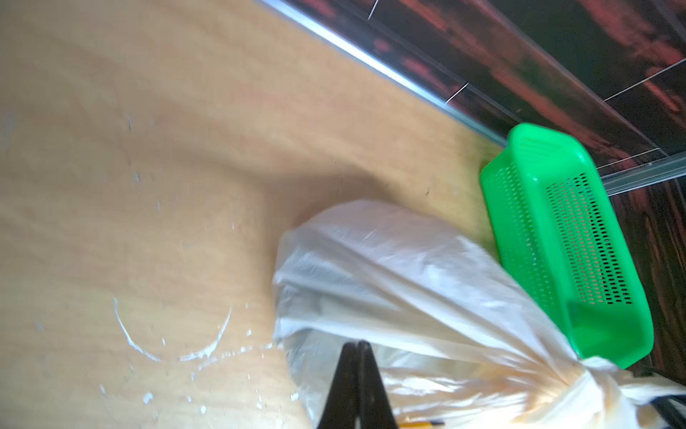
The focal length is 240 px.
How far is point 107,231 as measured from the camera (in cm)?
22.6

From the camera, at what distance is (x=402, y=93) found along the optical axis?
45.2cm

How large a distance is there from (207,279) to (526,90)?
60.2cm

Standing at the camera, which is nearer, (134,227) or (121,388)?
(121,388)

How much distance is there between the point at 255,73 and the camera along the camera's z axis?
0.34 metres

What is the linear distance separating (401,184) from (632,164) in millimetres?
635

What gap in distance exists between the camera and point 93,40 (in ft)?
0.87

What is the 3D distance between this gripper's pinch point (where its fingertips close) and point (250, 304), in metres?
0.20

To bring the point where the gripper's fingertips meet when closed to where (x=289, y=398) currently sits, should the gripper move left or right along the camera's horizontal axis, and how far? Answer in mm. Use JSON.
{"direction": "left", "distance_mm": 65}

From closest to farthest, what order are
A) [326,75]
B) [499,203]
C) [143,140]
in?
[143,140]
[326,75]
[499,203]

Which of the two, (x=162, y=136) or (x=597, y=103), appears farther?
(x=597, y=103)

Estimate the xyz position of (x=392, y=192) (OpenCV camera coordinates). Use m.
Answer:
(0.065, -0.037, 0.380)

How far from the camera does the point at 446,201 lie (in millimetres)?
425

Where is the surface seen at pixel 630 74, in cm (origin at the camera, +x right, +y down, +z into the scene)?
(46.7, -22.5, 40.4)

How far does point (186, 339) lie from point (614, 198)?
928mm

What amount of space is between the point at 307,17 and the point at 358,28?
0.282ft

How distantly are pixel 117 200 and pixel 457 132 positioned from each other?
533 mm

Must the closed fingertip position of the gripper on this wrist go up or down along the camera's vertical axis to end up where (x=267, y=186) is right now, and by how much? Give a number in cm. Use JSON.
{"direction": "up", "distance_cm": 8.6}

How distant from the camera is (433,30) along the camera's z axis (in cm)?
39.4

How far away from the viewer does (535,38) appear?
380 millimetres

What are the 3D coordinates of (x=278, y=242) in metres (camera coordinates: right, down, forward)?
(-0.087, 0.028, 0.287)

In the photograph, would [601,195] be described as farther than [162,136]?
Yes

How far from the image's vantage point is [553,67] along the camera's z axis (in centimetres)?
41.4

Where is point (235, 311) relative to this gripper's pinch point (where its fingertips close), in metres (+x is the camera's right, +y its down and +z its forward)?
(-0.121, 0.041, 0.156)

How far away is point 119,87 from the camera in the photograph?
10.31 inches

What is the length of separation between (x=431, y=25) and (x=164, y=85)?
1.286 ft

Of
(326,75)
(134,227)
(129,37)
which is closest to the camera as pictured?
(134,227)
